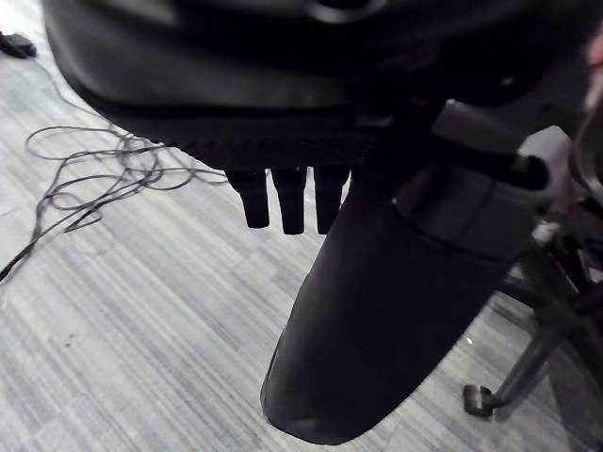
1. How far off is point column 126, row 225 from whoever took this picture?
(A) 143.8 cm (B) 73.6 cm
(B) 73.6 cm
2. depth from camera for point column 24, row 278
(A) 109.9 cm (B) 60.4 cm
(B) 60.4 cm
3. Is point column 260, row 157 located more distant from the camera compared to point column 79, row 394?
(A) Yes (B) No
(B) No
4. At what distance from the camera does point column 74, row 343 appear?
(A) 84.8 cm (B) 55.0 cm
(B) 55.0 cm
